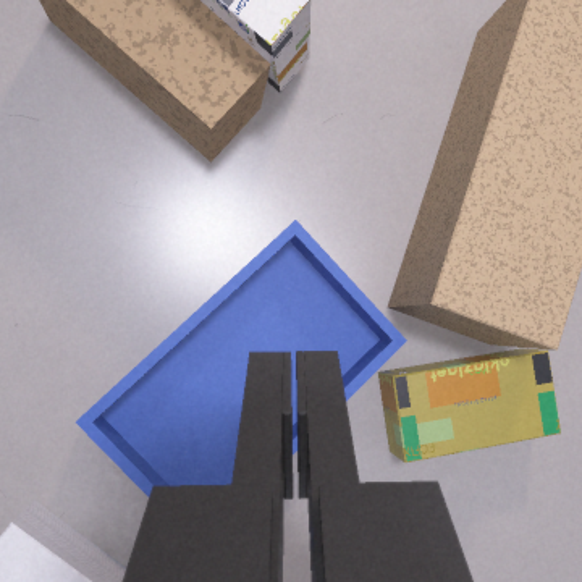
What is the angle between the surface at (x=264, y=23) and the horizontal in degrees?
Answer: 15°
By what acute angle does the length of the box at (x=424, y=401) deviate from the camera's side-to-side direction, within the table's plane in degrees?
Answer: 8°
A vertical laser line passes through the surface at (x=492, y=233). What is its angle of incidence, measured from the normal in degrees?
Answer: 0°
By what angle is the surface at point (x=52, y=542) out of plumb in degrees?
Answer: 1°
